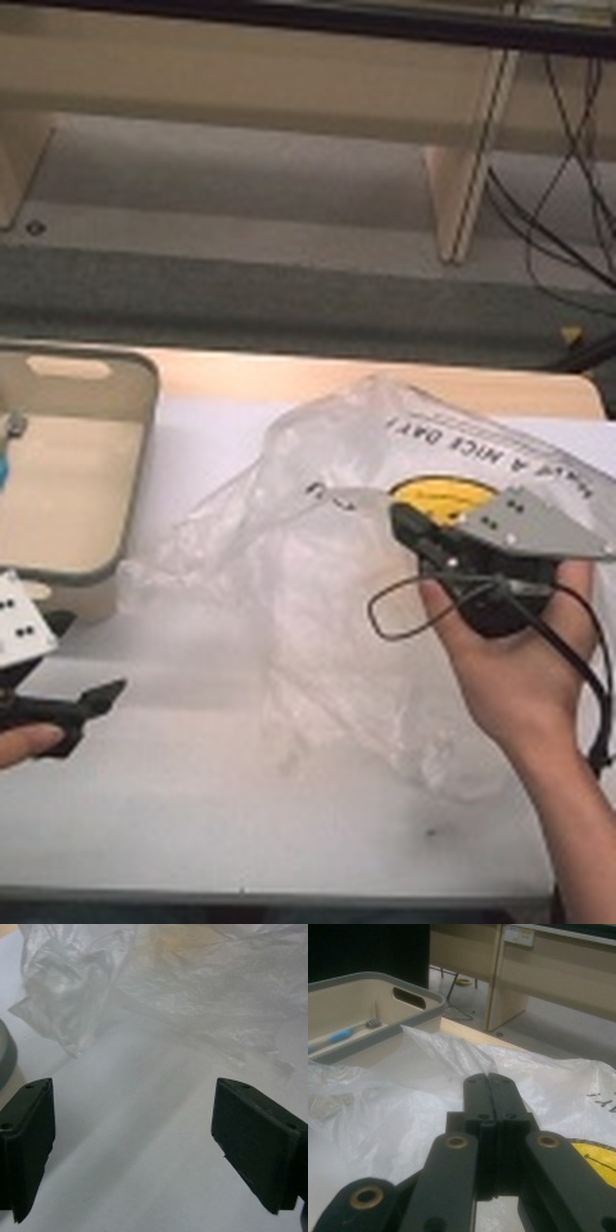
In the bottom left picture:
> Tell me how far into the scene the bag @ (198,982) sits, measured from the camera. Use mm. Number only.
316
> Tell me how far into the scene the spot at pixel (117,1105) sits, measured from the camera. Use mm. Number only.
233
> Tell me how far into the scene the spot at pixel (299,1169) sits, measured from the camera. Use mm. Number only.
76
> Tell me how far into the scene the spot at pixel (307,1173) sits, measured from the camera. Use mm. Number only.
73
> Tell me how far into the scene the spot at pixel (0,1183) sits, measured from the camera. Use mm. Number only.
64
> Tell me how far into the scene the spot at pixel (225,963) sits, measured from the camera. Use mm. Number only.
328
